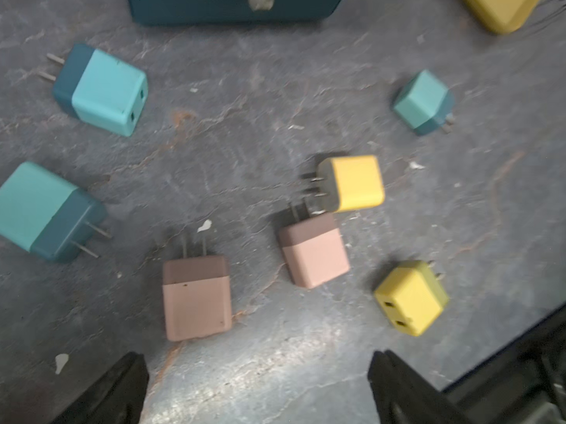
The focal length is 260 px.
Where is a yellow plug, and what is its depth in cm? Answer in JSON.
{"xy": [412, 298], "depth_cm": 20.8}
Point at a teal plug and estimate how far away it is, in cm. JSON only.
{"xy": [38, 211], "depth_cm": 14.6}
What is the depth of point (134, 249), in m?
0.18
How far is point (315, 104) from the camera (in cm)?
24.6
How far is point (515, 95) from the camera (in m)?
0.34
